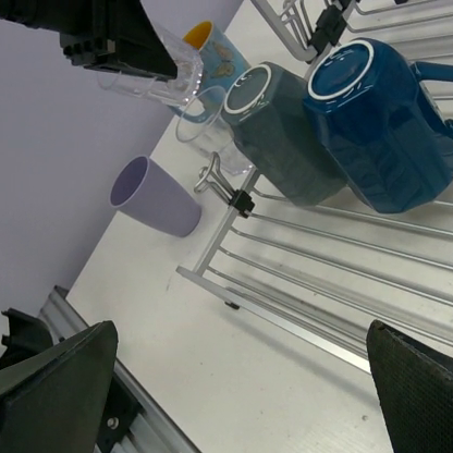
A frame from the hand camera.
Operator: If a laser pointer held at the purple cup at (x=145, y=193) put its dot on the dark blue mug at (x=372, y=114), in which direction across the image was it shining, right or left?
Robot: right
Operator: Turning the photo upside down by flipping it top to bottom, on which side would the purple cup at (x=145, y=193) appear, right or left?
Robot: left
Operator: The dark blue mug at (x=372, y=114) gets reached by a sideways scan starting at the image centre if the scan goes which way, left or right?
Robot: right
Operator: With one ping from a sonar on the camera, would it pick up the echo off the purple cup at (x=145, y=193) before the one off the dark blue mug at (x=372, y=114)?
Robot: no
